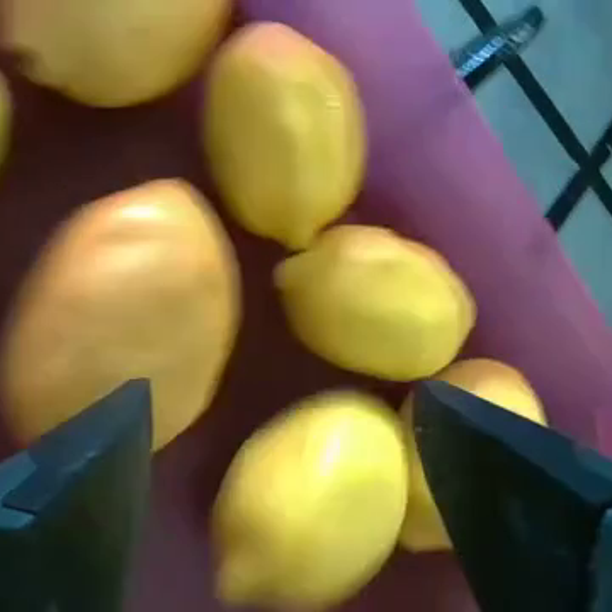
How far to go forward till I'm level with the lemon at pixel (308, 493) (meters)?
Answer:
The lemon at pixel (308, 493): 0.026 meters.
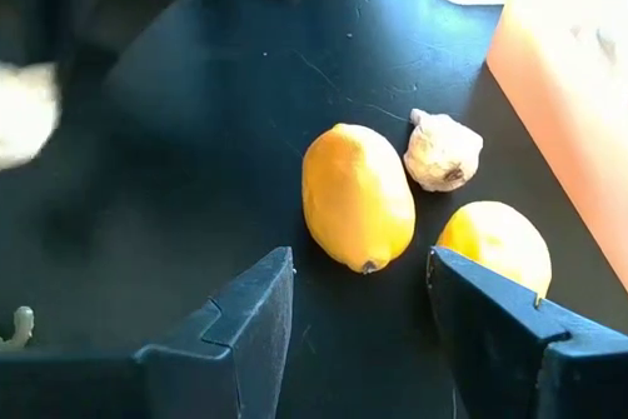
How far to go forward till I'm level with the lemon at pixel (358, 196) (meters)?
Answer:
The lemon at pixel (358, 196): 0.068 meters.
